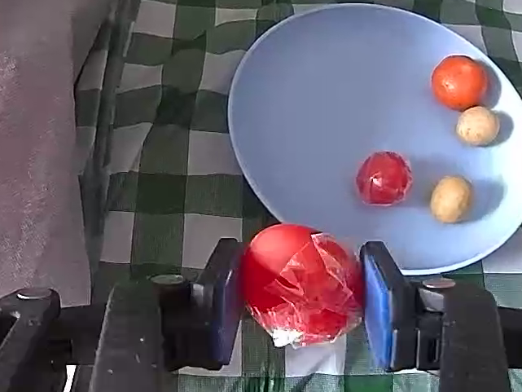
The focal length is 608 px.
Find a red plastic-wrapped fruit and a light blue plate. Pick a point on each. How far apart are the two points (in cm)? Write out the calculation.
Red plastic-wrapped fruit: pixel (300, 282), depth ≈ 12.8 cm
Light blue plate: pixel (315, 86), depth ≈ 38.9 cm
Gap across the image ≈ 5.1 cm
Depth gap = 38.9 - 12.8 = 26.1 cm
Distance = sqrt(gap across the image^2 + depth gap^2) = sqrt(5.1^2 + 26.1^2) = 26.6 cm
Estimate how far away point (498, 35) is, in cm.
46.2
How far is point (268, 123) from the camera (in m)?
0.360
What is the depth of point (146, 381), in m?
0.069
